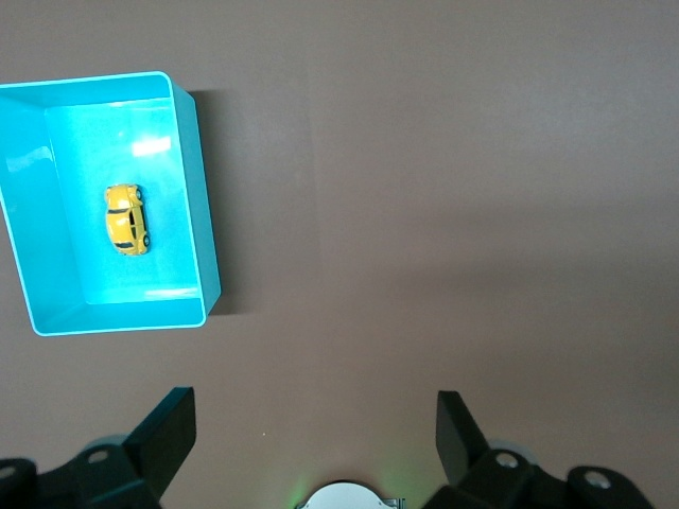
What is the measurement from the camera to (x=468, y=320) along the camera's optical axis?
64.3 centimetres

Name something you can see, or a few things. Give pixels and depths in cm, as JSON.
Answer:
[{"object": "bin", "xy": [201, 212], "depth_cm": 57.2}, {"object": "car", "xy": [126, 218], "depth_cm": 58.1}]

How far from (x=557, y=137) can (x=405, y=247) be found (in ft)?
0.88

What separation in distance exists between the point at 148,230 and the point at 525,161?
1.873 feet

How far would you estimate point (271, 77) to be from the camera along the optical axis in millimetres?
576

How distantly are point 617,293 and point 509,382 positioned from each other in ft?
0.71

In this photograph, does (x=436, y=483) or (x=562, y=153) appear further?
(x=436, y=483)

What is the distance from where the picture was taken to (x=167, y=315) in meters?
0.58

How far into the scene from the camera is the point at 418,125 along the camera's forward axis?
58.7cm

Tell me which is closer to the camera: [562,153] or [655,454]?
[562,153]

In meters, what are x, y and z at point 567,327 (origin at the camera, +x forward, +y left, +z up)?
(0.643, -0.353, -0.107)

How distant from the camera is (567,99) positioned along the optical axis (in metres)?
0.58

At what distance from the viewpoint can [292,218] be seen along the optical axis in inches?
24.22

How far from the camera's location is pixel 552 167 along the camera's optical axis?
596 mm

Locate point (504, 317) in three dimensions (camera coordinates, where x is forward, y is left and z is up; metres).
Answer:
(0.641, -0.253, -0.092)

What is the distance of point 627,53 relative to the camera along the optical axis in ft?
1.85

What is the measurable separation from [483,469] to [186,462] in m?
0.73
